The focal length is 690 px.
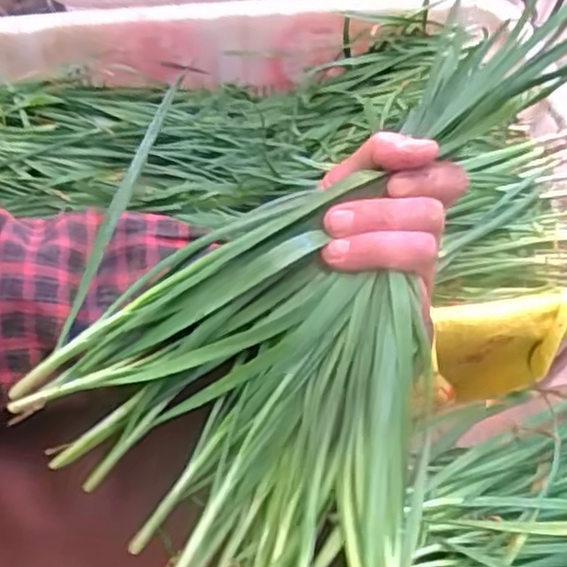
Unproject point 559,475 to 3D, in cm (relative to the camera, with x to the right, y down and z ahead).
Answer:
(20.2, 14.2, 50.7)

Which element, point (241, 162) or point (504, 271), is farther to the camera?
point (241, 162)

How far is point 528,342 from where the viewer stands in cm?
56.9

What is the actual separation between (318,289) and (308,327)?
0.073ft

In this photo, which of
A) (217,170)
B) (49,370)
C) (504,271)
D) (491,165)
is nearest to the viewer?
(49,370)

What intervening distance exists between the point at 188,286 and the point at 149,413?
68 millimetres

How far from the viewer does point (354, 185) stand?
0.359 m

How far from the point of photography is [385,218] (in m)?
0.351

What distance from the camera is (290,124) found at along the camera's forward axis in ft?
2.687

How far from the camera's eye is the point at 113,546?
1.322 feet

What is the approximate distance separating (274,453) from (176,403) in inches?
2.19

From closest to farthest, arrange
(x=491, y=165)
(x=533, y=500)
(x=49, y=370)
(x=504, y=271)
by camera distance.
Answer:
(x=49, y=370) → (x=533, y=500) → (x=504, y=271) → (x=491, y=165)

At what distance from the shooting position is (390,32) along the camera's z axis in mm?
829

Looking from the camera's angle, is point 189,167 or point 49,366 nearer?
point 49,366

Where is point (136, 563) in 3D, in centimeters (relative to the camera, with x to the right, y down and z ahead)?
(-8.9, 17.0, 40.9)

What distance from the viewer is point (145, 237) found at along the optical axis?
1.263 feet

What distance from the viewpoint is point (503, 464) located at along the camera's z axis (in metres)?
0.519

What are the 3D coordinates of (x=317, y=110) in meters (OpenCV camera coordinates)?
(0.040, -0.207, 0.835)

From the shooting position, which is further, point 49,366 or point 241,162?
point 241,162

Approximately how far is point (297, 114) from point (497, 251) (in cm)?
32.2

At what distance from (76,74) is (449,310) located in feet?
1.681

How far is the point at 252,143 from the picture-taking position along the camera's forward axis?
0.798 metres

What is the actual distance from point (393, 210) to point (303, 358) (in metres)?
0.090
